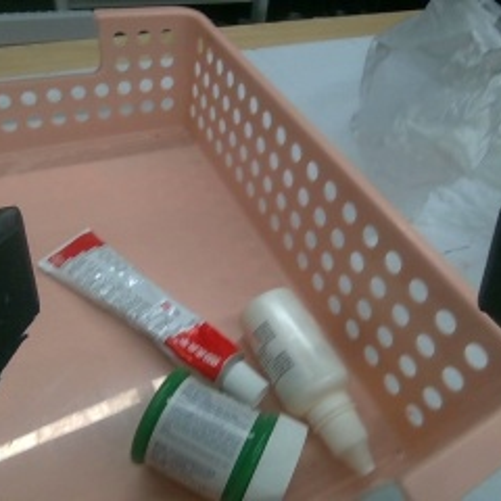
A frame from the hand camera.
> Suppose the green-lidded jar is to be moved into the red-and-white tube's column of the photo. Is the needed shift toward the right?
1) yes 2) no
2
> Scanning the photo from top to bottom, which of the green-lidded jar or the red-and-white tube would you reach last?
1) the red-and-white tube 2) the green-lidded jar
2
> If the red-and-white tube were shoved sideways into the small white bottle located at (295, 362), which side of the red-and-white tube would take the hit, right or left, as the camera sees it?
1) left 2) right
2
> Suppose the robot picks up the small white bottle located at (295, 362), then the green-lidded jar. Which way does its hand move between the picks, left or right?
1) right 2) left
2
